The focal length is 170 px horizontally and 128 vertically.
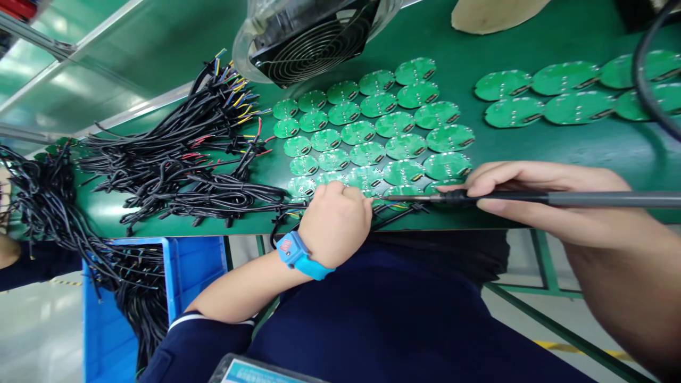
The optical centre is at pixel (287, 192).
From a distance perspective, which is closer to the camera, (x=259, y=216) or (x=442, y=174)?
(x=442, y=174)

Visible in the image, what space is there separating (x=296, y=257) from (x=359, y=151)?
0.638 feet

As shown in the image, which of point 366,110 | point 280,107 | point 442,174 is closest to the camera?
point 442,174

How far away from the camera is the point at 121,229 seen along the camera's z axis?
0.382 metres

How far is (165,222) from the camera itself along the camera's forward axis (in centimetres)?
36.4

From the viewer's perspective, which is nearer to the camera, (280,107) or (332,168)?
(332,168)

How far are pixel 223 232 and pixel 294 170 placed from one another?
0.199 m

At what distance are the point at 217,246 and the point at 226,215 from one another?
1.053 feet

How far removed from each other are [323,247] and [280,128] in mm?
246

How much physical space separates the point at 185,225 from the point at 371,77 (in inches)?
18.04

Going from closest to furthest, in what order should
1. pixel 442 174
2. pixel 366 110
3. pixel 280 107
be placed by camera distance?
pixel 442 174 → pixel 366 110 → pixel 280 107

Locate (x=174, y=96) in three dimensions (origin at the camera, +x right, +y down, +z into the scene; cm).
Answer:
(-25.3, -28.4, 37.6)

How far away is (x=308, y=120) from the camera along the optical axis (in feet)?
0.860

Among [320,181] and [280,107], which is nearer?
[320,181]

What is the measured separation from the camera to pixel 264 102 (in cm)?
30.2

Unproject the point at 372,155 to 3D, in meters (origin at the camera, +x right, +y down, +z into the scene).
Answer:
(0.114, -0.065, 0.226)

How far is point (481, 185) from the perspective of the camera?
0.459 feet

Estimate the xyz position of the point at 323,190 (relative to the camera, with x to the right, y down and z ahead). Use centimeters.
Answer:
(4.1, -0.3, 19.8)

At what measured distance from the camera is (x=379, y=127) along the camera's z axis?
22.6cm

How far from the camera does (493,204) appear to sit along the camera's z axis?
0.135 metres

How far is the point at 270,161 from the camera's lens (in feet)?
0.932

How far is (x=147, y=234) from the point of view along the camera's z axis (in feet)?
1.292

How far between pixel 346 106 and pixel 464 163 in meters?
0.176
